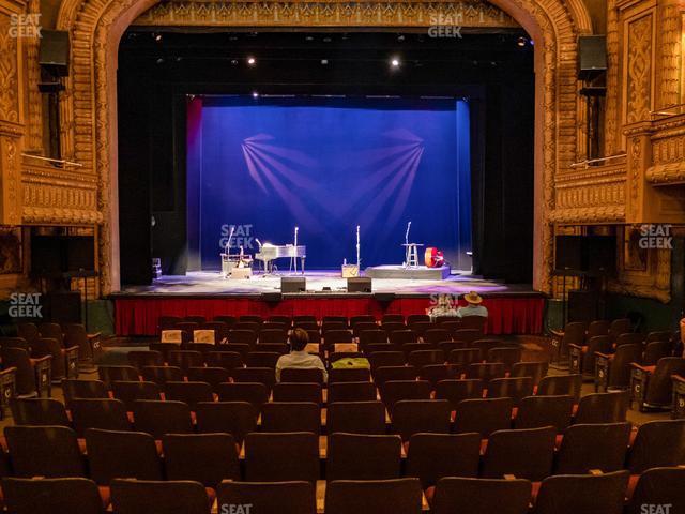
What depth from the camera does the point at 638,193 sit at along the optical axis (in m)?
9.16

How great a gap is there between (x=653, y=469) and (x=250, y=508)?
180cm

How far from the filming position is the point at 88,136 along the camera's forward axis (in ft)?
41.5

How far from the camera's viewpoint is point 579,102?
12.8 meters

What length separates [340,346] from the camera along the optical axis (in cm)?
705

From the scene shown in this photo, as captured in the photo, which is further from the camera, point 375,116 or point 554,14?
point 375,116

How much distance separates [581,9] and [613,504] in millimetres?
11755

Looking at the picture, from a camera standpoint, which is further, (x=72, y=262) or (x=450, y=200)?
(x=450, y=200)

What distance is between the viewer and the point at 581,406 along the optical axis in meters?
4.59

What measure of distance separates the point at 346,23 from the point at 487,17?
2.89 meters

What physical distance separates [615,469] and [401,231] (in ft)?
55.7

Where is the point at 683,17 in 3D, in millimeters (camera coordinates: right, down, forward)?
(5374, -3771, 10500)

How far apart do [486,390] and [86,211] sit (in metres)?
9.01

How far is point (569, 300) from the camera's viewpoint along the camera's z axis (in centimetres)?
1131

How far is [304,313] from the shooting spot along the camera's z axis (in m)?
12.5

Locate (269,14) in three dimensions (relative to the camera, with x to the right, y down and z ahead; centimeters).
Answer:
(-149, -491, 1349)

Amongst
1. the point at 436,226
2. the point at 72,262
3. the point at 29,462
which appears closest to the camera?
the point at 29,462

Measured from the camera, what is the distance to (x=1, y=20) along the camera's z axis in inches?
447

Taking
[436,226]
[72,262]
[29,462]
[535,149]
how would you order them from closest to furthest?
1. [29,462]
2. [72,262]
3. [535,149]
4. [436,226]

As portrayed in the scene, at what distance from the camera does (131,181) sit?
14625 mm

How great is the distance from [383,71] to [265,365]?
1048 cm

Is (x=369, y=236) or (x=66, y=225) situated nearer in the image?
(x=66, y=225)

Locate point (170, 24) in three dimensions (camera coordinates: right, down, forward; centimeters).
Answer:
(-350, -474, 1355)
